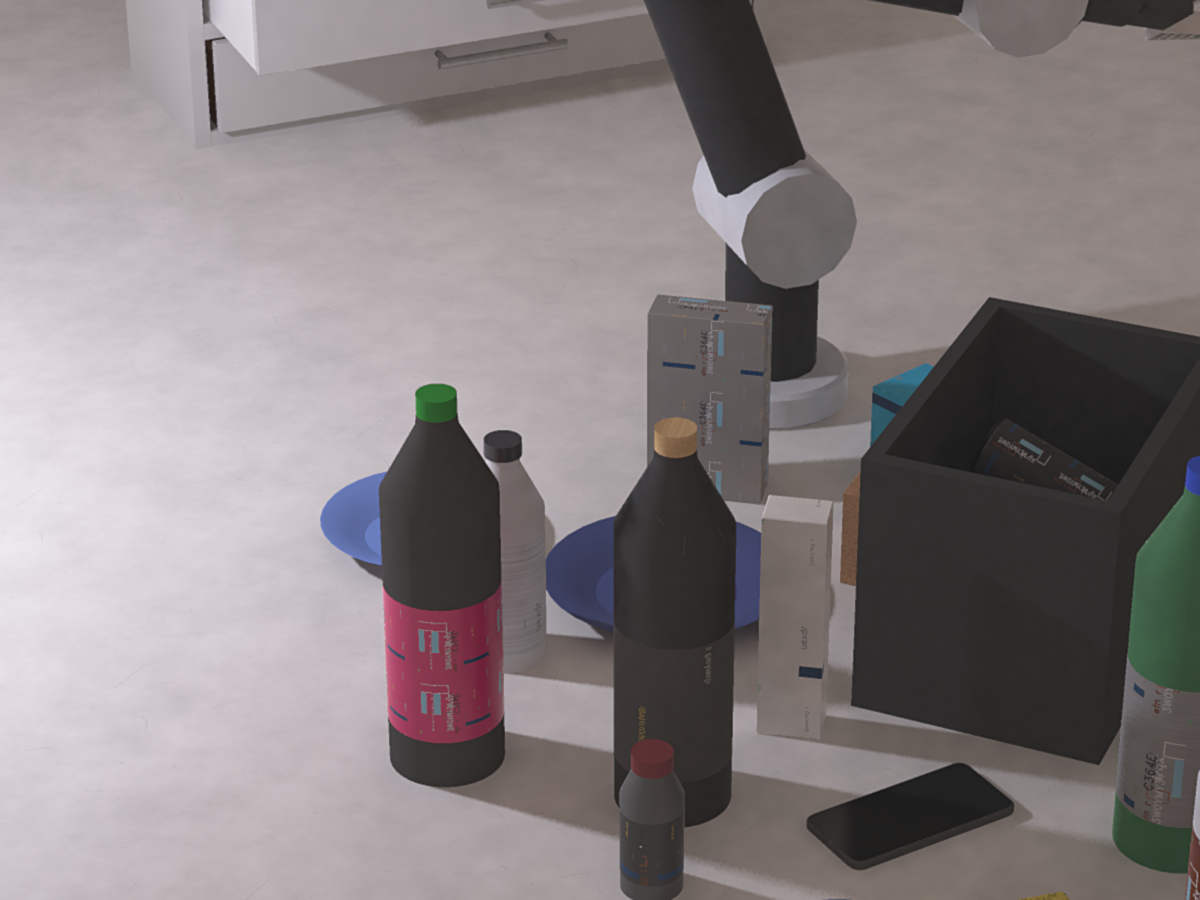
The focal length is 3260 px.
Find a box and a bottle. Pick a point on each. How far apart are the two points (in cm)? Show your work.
Box: pixel (794, 616), depth ≈ 244.4 cm
Bottle: pixel (652, 825), depth ≈ 228.0 cm
Gap across the image ≈ 17.6 cm
Depth gap = 244.4 - 228.0 = 16.4 cm
Straight-line distance = √(gap across the image² + depth gap²) = √(17.6² + 16.4²) = 24.1 cm
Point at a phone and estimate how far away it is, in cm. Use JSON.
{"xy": [909, 816], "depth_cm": 239.1}
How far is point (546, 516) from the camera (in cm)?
279.5
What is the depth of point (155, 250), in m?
3.266
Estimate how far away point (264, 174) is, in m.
3.429
